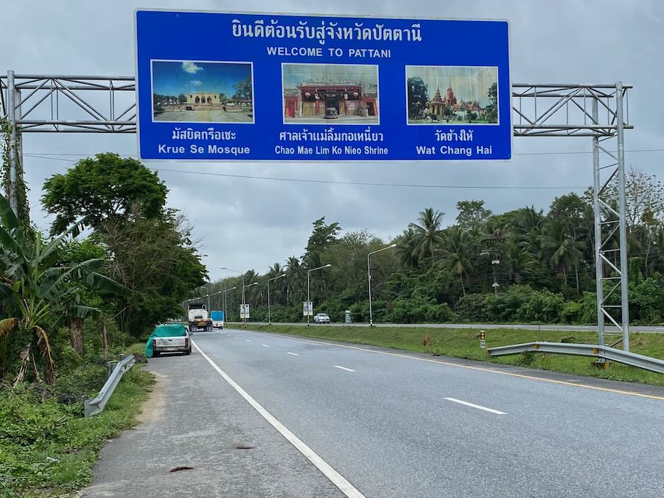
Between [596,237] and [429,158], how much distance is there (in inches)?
211

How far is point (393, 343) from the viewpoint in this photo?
4374cm

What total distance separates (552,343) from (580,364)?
1.18m

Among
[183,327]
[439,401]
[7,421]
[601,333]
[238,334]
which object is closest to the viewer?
[7,421]

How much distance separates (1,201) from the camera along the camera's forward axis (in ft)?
48.4

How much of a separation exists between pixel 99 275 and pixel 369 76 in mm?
7474

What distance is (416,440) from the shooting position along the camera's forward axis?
9.41 meters

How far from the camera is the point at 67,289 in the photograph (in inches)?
643

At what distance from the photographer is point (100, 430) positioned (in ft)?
37.0

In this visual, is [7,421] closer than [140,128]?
Yes

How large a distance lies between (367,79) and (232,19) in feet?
10.5

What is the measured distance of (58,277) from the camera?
612 inches

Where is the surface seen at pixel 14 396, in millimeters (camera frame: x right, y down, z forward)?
(-5555, 2582, 12910)

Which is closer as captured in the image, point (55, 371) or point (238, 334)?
point (55, 371)

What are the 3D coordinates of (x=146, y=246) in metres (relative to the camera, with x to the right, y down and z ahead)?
(-9.55, -0.09, 38.21)

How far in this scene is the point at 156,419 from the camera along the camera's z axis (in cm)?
1300

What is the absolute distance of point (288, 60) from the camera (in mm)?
16509

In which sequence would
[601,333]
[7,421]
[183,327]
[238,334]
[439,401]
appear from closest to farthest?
[7,421] → [439,401] → [601,333] → [183,327] → [238,334]

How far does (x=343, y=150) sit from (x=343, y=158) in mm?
185

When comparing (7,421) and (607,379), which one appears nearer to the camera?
(7,421)

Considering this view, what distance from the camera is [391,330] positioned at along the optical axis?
55.7 m

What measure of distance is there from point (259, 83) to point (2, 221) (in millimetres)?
6080

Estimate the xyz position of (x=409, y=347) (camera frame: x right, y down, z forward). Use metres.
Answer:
(3.93, 5.03, 36.94)
